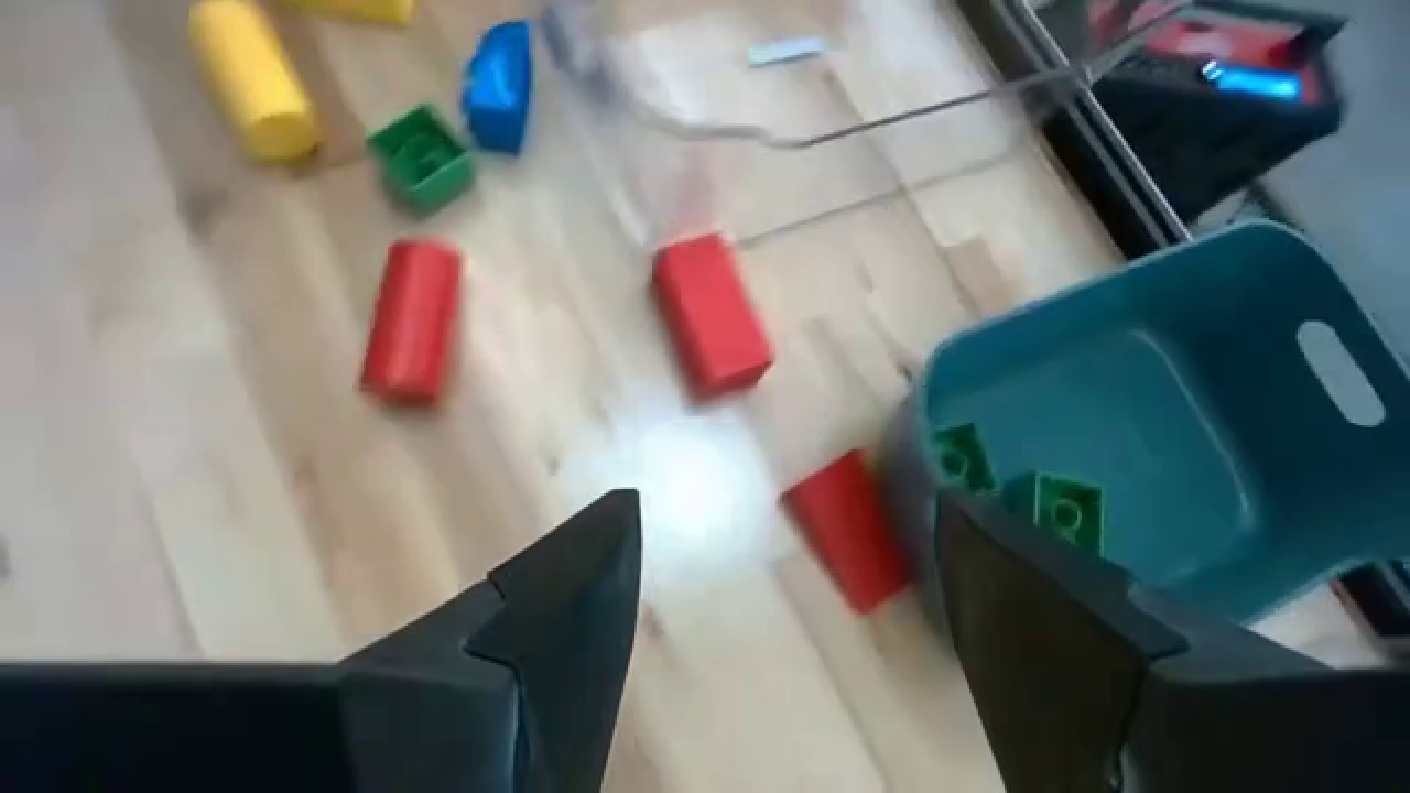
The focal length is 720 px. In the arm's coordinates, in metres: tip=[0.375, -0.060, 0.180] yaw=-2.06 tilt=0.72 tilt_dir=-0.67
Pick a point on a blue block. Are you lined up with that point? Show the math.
Blue block: at (496, 91)
Spot straight below the gripper: (668, 604)
Gap right in the picture ≈ -0.083 m
Gap up in the picture ≈ 0.203 m
Picture right, in the arm's axes = (cos(yaw), sin(yaw)) = (cos(-2.06), sin(-2.06)) = (-0.470, -0.883)
Picture up, in the arm's axes = (-sin(yaw), cos(yaw)) = (0.883, -0.470)
Move = gap right · picture right + gap up · picture up = -0.083 · (-0.470, -0.883) + 0.203 · (0.883, -0.470) = (0.218, -0.022) m
New position = tip + move = (0.375, -0.060) + (0.218, -0.022) = (0.593, -0.082) m
Distance to move = √(0.218² + (-0.022)²) = 0.219 m
Lined up (within 0.02 m)? 0.219 ≥ 0.02, so no
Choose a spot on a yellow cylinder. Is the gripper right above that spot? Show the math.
Yellow cylinder: at (261, 95)
Spot straight below the gripper: (668, 604)
Gap right in the picture ≈ -0.175 m
Gap up in the picture ≈ 0.191 m
Picture right, in the arm's axes = (cos(yaw), sin(yaw)) = (cos(-2.06), sin(-2.06)) = (-0.470, -0.883)
Picture up, in the arm's axes = (-sin(yaw), cos(yaw)) = (0.883, -0.470)
Move = gap right · picture right + gap up · picture up = -0.175 · (-0.470, -0.883) + 0.191 · (0.883, -0.470) = (0.251, 0.065) m
New position = tip + move = (0.375, -0.060) + (0.251, 0.065) = (0.626, 0.005) m
Distance to move = √(0.251² + 0.065²) = 0.259 m
Lined up (within 0.02 m)? 0.259 ≥ 0.02, so no
